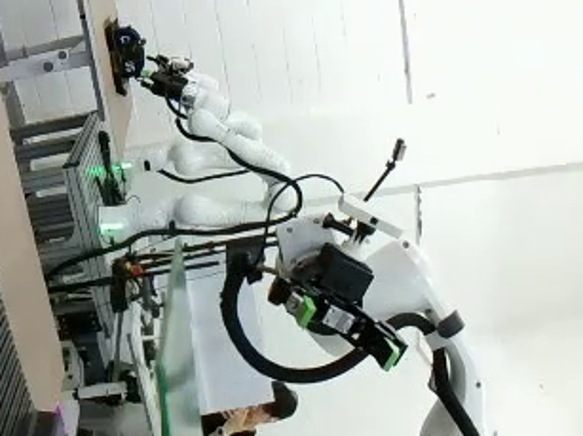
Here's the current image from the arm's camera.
<question>Please determine how far apart the surface at (188, 40) and the surface at (409, 86) are. (in m) No need to be exact. Use a full sentence.</question>
<answer>The distance of the surface at (188, 40) from the surface at (409, 86) is about 1.4 m.</answer>
<question>Depth to the surface at (428, 91), please. (in m) No need to be exact. Use a full sentence.</question>
<answer>From the lens, the surface at (428, 91) is about 4.4 m away.</answer>
<question>How much extra distance from the camera does the surface at (470, 317) have compared with the surface at (335, 427)? (in m) No need to be exact. Use a full sentence.</question>
<answer>The surface at (470, 317) is more remote from the camera than the surface at (335, 427) by 0.7 m.</answer>
<question>Work out how far the surface at (409, 86) is from the camera's viewpoint. (in m) No need to be exact. Use a full sentence.</question>
<answer>From the look of it, the surface at (409, 86) is 4.4 m from the camera.</answer>
<question>How much more distant than the surface at (188, 156) is the surface at (274, 71)? (in m) No need to be exact. Use a full sentence.</question>
<answer>Taking the surface at (188, 156) as the reference, the surface at (274, 71) is farther away by 1.2 m.</answer>
